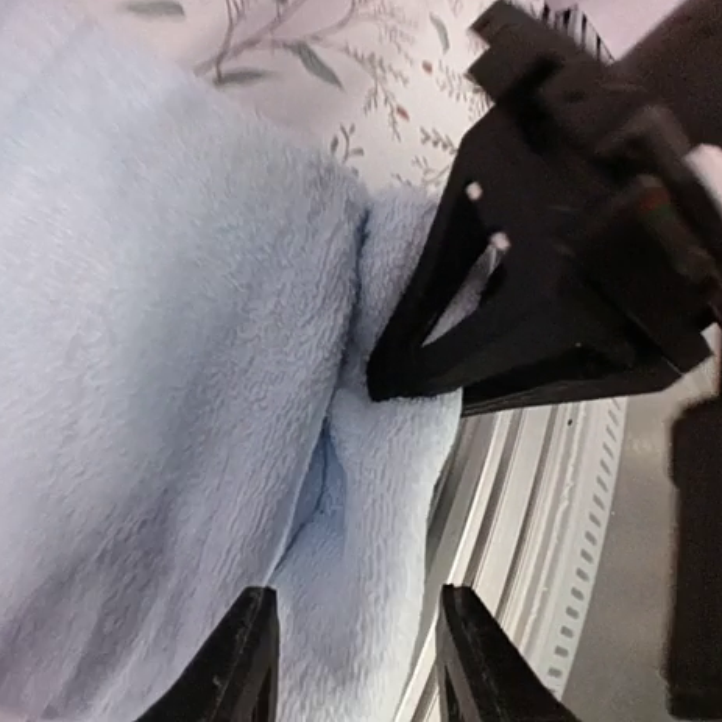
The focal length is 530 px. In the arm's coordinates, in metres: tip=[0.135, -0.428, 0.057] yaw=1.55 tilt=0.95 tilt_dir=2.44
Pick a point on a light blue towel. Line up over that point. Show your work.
Light blue towel: at (131, 293)
Going straight down, the gripper lands at: (256, 576)
Error right in the picture ≈ -0.035 m
Error up in the picture ≈ 0.066 m
Picture right, in the arm's axes = (cos(yaw), sin(yaw)) = (cos(1.55), sin(1.55)) = (0.021, 1.000)
Picture up, in the arm's axes = (-sin(yaw), cos(yaw)) = (-1.000, 0.021)
Move = error right × picture right + error up × picture up = -0.035 × (0.021, 1.000) + 0.066 × (-1.000, 0.021) = (-0.067, -0.034) m
Target = tip + move = (0.135, -0.428) + (-0.067, -0.034) = (0.068, -0.462) m
Length of the move = √((-0.067)² + (-0.034)²) = 0.075 m
Lined up before the move (within 0.02 m)? 0.075 ≥ 0.02, so no
